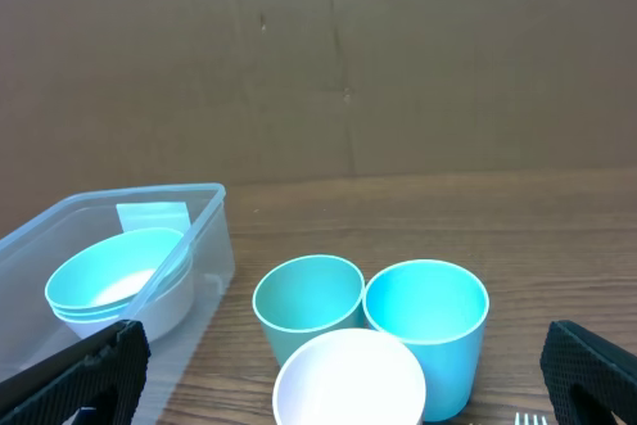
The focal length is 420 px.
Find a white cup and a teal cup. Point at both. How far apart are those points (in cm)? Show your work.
White cup: at (349, 379), depth ≈ 22.3 cm
Teal cup: at (427, 295), depth ≈ 29.5 cm
Difference across the image ≈ 6.3 cm
Depth difference = 29.5 - 22.3 = 7.2 cm
Distance = √(difference across the image² + depth difference²) = √(6.3² + 7.2²) = 9.6 cm
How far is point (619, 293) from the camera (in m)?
0.35
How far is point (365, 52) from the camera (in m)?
0.55
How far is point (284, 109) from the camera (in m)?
0.61
